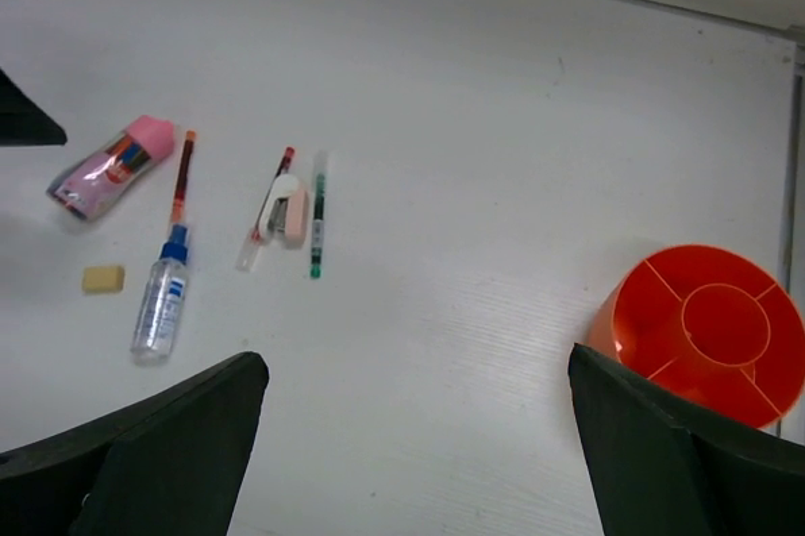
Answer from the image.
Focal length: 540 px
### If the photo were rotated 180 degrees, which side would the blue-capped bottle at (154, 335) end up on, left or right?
right

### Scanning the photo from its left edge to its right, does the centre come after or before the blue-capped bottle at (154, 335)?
after

